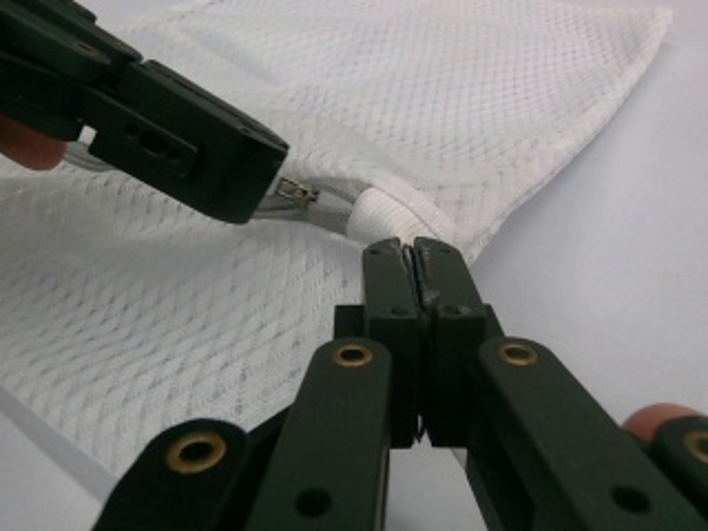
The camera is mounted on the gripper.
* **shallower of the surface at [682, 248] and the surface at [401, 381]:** surface at [401, 381]
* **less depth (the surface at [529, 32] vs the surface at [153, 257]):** surface at [153, 257]
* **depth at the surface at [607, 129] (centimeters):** 23
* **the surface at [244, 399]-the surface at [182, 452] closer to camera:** surface at [182, 452]
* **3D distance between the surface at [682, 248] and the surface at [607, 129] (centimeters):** 8
